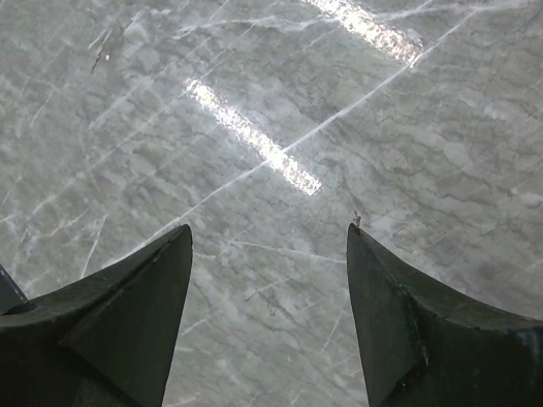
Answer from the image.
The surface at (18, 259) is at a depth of 41 centimetres.
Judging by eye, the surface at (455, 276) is 22 centimetres from the camera.
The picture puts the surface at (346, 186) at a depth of 25 centimetres.
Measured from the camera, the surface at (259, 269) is 28 centimetres away.
